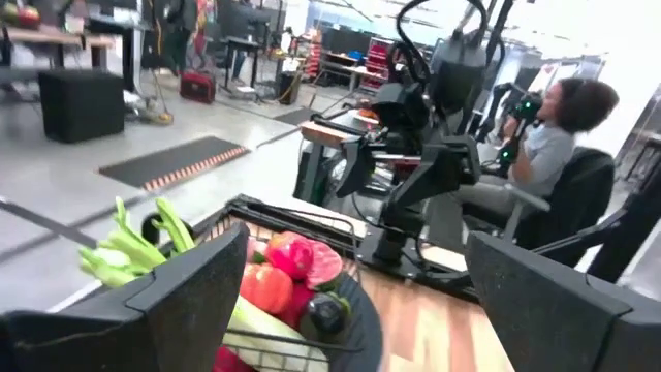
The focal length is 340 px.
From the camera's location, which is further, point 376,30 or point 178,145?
point 376,30

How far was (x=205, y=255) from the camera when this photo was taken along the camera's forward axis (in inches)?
3.27

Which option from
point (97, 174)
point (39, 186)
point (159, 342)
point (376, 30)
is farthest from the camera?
point (376, 30)

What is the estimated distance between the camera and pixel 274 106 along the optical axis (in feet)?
18.82

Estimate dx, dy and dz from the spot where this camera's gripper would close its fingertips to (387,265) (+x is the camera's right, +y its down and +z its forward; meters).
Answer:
(0.103, 0.137, 0.574)

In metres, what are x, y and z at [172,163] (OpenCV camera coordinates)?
(-1.418, -0.222, 2.960)

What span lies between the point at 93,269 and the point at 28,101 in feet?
12.33

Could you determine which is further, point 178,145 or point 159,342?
point 178,145

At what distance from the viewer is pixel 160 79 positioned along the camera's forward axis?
5.30 m

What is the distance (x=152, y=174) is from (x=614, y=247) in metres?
2.91

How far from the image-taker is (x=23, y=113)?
3.20 m

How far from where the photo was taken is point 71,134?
2.84 m

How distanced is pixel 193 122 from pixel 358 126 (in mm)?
2906

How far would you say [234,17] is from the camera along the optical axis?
205.68 inches

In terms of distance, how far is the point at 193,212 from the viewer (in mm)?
2325

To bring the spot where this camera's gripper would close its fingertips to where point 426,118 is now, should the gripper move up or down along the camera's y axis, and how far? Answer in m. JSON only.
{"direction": "up", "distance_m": 0.107}

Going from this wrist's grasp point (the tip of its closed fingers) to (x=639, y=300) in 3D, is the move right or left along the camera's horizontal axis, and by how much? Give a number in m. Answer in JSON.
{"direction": "right", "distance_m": 0.049}

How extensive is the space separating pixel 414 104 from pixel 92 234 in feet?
6.91

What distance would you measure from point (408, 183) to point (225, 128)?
162.50 inches

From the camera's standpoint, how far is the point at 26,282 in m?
1.49

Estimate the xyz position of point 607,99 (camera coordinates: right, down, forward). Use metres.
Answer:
(1.260, -0.407, 1.513)

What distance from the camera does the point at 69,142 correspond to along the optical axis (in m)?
2.84

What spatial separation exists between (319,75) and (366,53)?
850 millimetres

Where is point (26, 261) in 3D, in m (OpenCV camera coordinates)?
(-1.477, 0.353, 1.596)

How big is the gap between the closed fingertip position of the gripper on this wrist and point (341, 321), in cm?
33.4

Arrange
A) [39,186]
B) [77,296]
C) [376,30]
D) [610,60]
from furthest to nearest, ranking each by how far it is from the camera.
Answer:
[376,30] > [610,60] > [39,186] > [77,296]
